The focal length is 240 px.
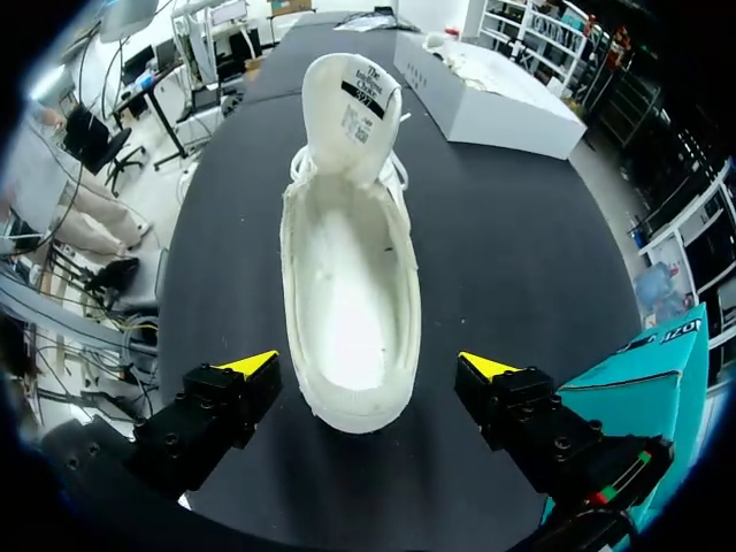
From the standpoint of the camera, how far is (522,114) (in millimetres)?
256

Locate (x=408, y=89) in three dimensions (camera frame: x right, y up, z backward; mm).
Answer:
(79, 373, -393)

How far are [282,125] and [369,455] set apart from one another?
44.3 cm

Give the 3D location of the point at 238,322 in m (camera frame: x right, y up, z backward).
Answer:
(-0.124, -0.048, -0.202)

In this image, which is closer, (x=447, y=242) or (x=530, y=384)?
(x=530, y=384)

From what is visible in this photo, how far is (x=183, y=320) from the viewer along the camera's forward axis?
0.650 ft

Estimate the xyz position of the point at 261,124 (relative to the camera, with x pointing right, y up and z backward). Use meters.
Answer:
(-0.182, 0.246, -0.327)

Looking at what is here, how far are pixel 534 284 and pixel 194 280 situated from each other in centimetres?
37.6

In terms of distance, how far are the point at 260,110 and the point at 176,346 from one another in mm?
411

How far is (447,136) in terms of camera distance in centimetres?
31.1

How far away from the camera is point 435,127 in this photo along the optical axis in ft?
1.088

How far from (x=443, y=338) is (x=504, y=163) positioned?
0.284 meters

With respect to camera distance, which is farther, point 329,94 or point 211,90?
point 211,90

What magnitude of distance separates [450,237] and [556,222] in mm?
185

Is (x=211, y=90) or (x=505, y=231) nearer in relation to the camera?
(x=505, y=231)

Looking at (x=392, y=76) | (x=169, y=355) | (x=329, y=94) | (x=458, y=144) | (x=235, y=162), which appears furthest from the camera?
(x=392, y=76)

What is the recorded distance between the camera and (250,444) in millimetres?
159

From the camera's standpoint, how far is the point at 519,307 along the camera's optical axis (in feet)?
0.717

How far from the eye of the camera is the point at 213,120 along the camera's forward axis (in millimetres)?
1195

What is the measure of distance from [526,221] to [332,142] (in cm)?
25.6

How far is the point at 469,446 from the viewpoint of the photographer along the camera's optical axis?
165 millimetres

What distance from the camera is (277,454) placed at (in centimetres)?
15.8

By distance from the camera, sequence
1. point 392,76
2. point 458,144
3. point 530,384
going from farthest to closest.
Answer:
point 392,76, point 458,144, point 530,384
